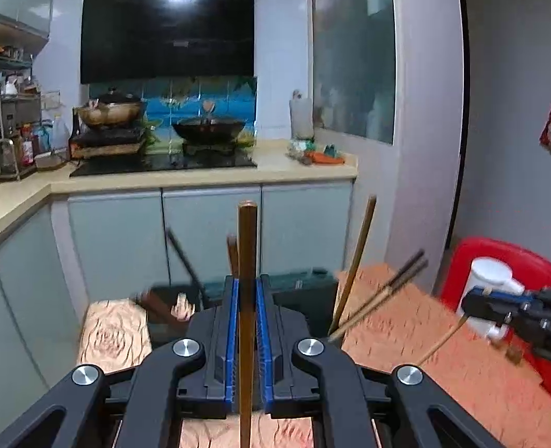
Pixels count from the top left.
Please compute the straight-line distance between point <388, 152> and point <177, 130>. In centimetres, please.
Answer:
83.3
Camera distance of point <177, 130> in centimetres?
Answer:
124.0
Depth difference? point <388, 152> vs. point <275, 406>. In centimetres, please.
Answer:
96.5
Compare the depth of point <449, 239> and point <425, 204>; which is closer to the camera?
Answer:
point <425, 204>
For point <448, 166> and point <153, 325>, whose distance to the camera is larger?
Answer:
point <448, 166>
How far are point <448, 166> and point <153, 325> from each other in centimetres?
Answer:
112.4
